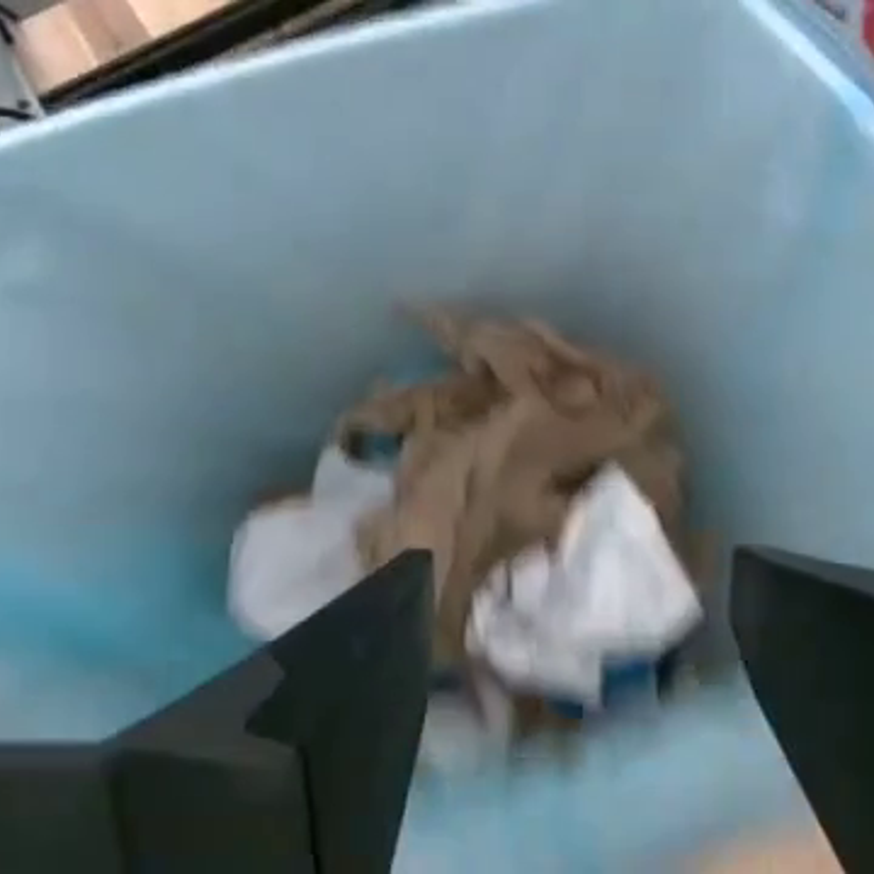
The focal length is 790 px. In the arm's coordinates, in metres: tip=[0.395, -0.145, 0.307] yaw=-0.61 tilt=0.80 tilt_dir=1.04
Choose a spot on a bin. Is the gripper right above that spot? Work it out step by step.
Bin: pixel (615, 168)
Where the gripper would land: (582, 712)
Offset right in the image ≈ 0.015 m
Offset up in the image ≈ 0.137 m
Image right, in the arm's axes = (cos(yaw), sin(yaw)) = (cos(-0.61), sin(-0.61)) = (0.820, -0.573)
Image up, in the arm's axes = (-sin(yaw), cos(yaw)) = (0.573, 0.820)
Move = offset right × image right + offset up × image up = 0.015 × (0.820, -0.573) + 0.137 × (0.573, 0.820) = (0.091, 0.104) m
Target = tip + move = (0.395, -0.145) + (0.091, 0.104) = (0.486, -0.041) m
Distance to move = √(0.091² + 0.104²) = 0.138 m
Lined up (within 0.02 m)? 0.138 ≥ 0.02, so no
